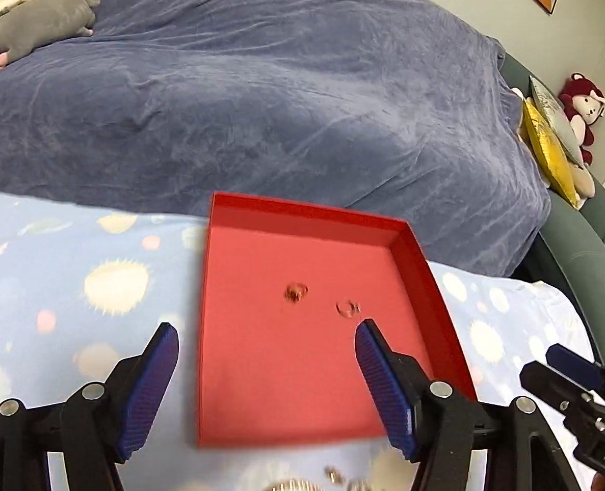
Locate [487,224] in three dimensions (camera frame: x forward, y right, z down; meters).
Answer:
(0.919, 0.617, -0.070)

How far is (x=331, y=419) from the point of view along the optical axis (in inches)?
9.35

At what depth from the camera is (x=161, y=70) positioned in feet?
2.121

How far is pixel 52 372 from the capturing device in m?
0.176

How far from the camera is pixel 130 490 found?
14.5 centimetres

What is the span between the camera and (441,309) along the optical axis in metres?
0.304

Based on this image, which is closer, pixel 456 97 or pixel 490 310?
pixel 490 310

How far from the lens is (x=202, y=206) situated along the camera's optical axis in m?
0.754

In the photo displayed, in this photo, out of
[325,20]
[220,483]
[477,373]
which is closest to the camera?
[220,483]

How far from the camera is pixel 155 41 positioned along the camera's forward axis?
0.770 metres

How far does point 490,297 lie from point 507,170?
754mm

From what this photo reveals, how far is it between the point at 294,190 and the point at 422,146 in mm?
384

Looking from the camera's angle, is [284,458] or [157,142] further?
[157,142]

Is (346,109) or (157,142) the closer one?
(157,142)

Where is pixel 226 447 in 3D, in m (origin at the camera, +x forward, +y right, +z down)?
(0.195, -0.052, 0.151)

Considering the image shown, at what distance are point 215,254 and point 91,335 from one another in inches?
5.91

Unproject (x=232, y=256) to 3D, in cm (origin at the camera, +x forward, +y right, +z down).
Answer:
(32.3, -7.2, 1.2)

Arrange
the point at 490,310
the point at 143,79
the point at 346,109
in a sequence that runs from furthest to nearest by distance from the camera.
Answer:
the point at 346,109
the point at 143,79
the point at 490,310

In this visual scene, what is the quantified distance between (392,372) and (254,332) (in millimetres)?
203

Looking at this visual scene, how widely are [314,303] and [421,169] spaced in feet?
2.091

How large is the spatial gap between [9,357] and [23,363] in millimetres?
16

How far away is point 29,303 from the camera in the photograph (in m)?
0.201

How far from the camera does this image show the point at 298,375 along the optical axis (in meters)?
0.258
